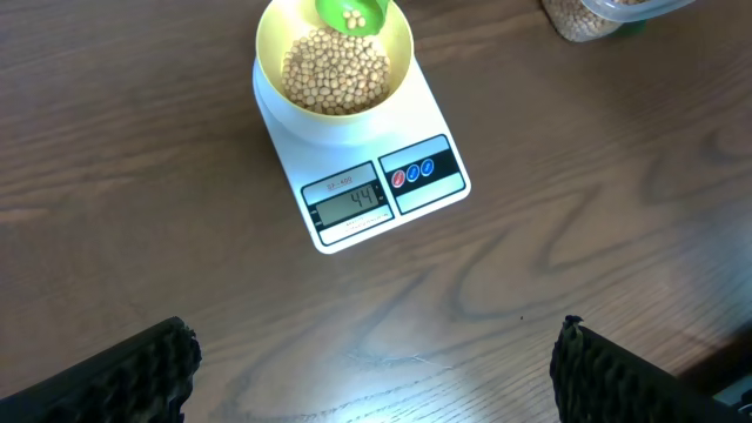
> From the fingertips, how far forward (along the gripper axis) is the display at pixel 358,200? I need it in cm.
23.2 centimetres
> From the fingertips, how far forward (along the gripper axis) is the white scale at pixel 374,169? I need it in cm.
24.7 centimetres
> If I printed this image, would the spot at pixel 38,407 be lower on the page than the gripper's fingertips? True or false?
true
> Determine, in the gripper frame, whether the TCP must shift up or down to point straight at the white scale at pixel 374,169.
down
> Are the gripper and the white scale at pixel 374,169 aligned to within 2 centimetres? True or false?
false
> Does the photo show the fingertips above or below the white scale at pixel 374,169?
below
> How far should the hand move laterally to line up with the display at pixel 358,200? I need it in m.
left by 0.017 metres
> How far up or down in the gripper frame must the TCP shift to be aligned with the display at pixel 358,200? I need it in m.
down by 0.065 metres
